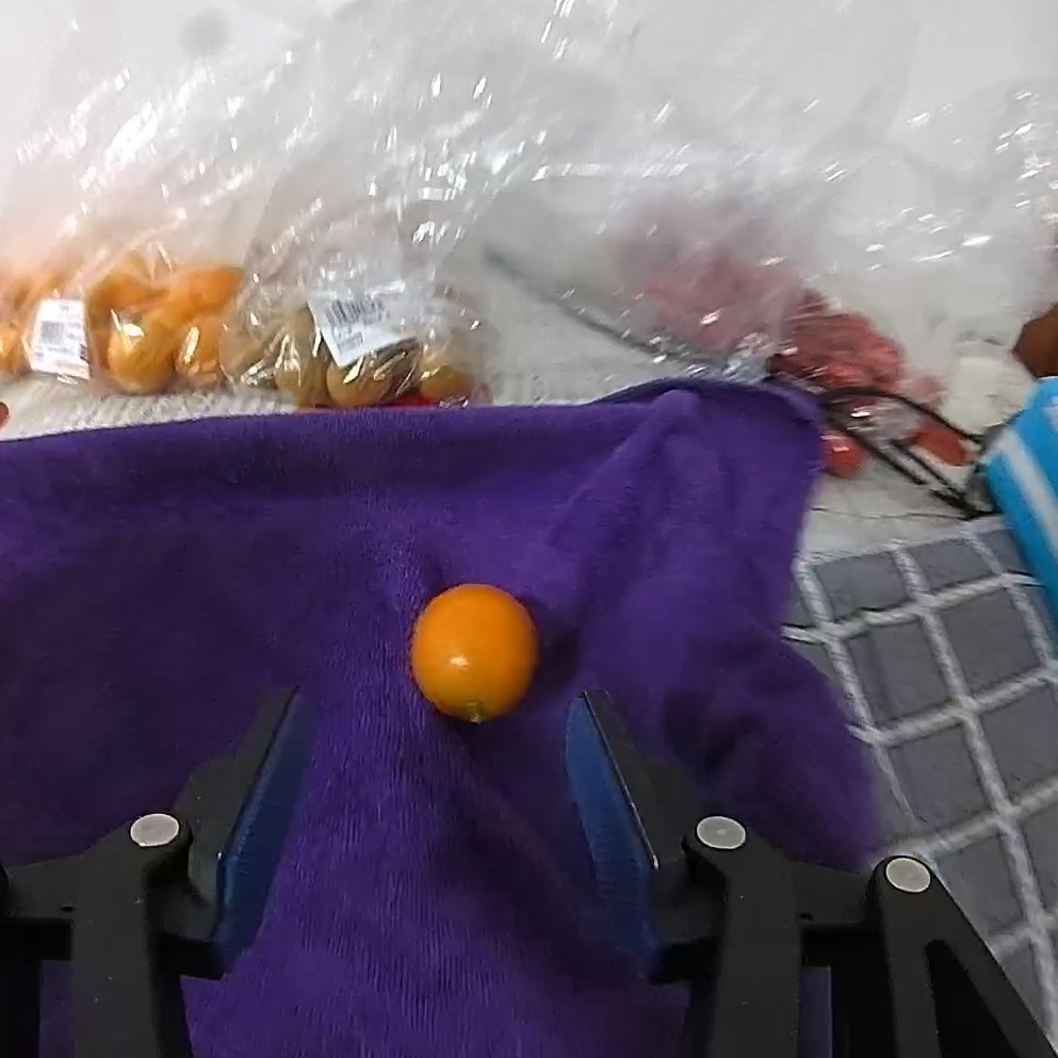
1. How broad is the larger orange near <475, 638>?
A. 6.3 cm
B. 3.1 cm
B.
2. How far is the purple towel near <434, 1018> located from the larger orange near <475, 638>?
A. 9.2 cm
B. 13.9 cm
A.
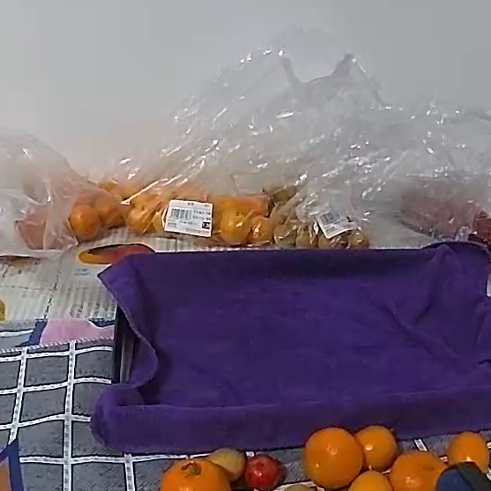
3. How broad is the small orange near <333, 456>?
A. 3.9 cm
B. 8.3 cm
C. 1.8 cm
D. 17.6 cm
A.
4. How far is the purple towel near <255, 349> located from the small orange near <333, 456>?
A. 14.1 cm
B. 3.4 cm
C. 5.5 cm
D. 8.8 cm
A.
